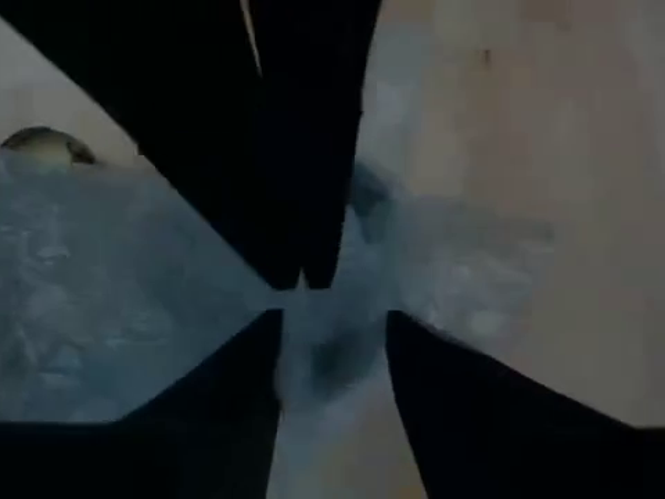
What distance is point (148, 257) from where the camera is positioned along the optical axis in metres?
0.23

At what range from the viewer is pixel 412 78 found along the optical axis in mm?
272

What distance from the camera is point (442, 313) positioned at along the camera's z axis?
0.22 metres

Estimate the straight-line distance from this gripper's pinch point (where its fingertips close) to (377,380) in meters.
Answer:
0.13

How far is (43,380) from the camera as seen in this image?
0.21 meters

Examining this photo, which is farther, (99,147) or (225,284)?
(99,147)

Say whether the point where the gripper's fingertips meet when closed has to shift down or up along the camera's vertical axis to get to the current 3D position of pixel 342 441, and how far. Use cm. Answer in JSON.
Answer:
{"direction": "down", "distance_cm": 7.6}

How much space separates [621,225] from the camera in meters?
0.23

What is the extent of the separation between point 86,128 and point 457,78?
248 millimetres

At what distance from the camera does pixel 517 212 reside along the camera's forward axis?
0.24 m

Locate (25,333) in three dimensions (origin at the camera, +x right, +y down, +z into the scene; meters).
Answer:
(-0.158, 0.043, 0.215)

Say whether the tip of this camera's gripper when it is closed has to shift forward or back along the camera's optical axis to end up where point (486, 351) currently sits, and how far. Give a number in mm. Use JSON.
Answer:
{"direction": "forward", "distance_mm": 114}

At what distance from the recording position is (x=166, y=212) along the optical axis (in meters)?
0.23

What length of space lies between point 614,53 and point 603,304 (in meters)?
0.14

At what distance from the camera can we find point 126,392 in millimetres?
220

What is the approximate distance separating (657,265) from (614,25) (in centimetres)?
13.5

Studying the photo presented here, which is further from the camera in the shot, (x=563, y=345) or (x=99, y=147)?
(x=99, y=147)

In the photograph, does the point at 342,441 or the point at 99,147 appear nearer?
the point at 342,441

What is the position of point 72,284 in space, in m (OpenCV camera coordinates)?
(-0.137, 0.019, 0.223)

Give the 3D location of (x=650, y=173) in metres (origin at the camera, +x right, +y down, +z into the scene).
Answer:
(0.159, -0.038, 0.239)

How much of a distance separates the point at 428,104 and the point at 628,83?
0.10 meters

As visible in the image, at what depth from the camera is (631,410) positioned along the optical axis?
0.21 meters

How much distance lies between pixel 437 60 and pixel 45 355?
0.27 meters

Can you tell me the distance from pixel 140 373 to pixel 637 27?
0.32m

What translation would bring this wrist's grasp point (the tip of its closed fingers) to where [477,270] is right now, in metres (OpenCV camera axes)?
(0.070, -0.009, 0.117)
